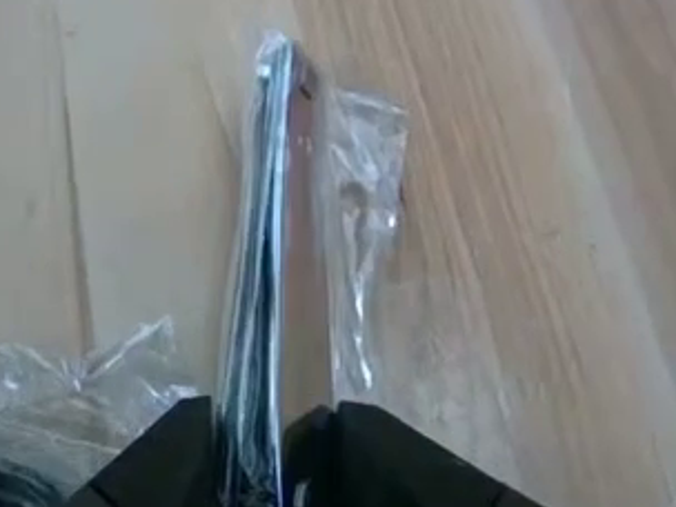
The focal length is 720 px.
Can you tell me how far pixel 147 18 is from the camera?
0.434 feet

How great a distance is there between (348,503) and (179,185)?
59mm

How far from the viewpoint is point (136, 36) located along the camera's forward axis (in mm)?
131

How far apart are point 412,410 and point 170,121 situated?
64 mm

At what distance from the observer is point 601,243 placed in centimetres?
12.7

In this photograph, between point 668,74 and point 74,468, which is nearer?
point 74,468

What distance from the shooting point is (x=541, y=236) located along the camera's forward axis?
12.6 centimetres

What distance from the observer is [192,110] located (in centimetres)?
12.7

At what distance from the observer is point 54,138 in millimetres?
121

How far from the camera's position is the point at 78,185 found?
11.9cm

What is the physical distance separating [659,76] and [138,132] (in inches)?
3.62

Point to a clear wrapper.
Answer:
(263, 279)

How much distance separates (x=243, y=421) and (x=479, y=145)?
0.206 feet

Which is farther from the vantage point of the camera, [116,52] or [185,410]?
[116,52]

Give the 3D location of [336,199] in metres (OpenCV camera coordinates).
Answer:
(-0.001, -0.009, 0.124)

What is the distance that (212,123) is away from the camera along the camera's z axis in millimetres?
126

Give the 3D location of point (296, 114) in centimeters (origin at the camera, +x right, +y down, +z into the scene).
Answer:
(-0.8, -2.4, 12.7)
